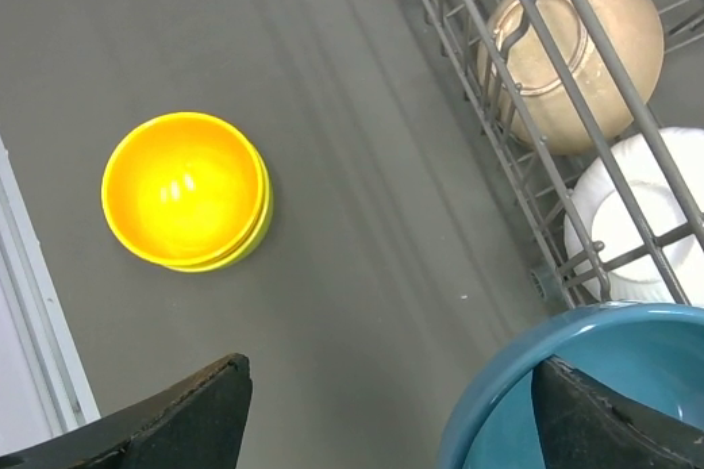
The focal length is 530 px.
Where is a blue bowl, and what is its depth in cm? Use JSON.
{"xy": [693, 364], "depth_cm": 16.4}
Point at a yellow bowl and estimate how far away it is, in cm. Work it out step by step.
Pixel: (183, 188)
Endpoints: (127, 247), (241, 133)
Apparent size = √((241 - 127)² + (247 - 133)²) = 161 px
Actual size ≈ 11.1 cm
Distance from the camera = focal length × actual size / apparent size = 530 × 11.1 / 161 = 36.5 cm
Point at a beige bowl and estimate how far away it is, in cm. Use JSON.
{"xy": [627, 15], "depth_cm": 30.1}
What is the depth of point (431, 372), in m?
0.41
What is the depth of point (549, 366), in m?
0.13
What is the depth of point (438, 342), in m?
0.41
